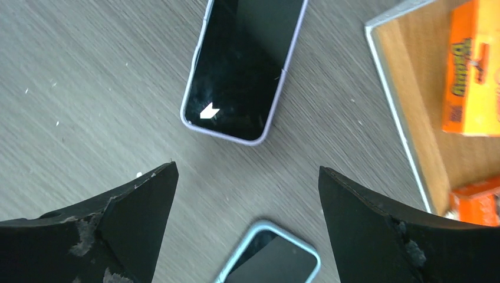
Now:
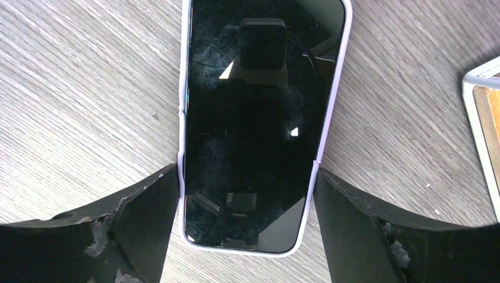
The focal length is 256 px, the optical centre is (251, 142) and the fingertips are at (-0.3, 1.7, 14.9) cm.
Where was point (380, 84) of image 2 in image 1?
[319, 26]
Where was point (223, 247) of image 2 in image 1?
[209, 129]
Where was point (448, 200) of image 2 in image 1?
[366, 114]
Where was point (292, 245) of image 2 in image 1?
[259, 135]
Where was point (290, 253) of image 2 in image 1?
[257, 142]
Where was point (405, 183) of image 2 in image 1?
[339, 97]
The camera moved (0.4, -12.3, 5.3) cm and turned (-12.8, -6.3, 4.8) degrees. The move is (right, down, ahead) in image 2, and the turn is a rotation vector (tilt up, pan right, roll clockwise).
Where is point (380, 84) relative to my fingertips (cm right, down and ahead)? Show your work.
Match in image 1: (319, 26)
Lens distortion: small
Without the rotation = (319, 26) rotated by (12.8, 6.3, -4.8) degrees = (348, -67)
Disparity in y = -67 − 84 = -151 px
Pixels from centre = -67 − 142 = -209 px
Depth = (focal length × move down − pixels from centre × move ahead) ÷ disparity = (256 × (-12.3) − (-209) × 5.3) ÷ (-151) = (-3148.8 − (-1107.7)) ÷ (-151) = -2041.1 ÷ (-151) = 13.5 cm
Right of the camera = (x − centre x) × depth ÷ focal length = (380 − 251) × 13.5 ÷ 256 = 6.8 cm
Down from the camera = (y − centre y) × depth ÷ focal length = (84 − 142) × 13.5 ÷ 256 = -3.1 cm
Offset = (right, down, depth) − fingertips = (6.8, -3.1, 13.5) − (-0.3, 1.7, 14.9) = (7.1, -4.8, -1.4) cm
Would closing now pinch that exact spot? no
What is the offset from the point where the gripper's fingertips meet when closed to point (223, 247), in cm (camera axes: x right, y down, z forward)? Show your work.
Match in image 1: (209, 129)
Lens distortion: small
Without the rotation = (209, 129) rotated by (12.8, 6.3, -4.8) degrees = (233, 73)
Disparity in y = 73 − 247 = -174 px
Pixels from centre = 73 − 142 = -69 px
Depth = (focal length × move down − pixels from centre × move ahead) ÷ disparity = (256 × (-12.3) − (-69) × 5.3) ÷ (-174) = (-3148.8 − (-365.7)) ÷ (-174) = -2783.1 ÷ (-174) = 16.0 cm
Right of the camera = (x − centre x) × depth ÷ focal length = (223 − 251) × 16.0 ÷ 256 = -1.8 cm
Down from the camera = (y − centre y) × depth ÷ focal length = (247 − 142) × 16.0 ÷ 256 = 6.6 cm
Offset = (right, down, depth) − fingertips = (-1.8, 6.6, 16.0) − (-0.3, 1.7, 14.9) = (-1.5, 4.9, 1.1) cm
Would closing now pinch that exact spot? no
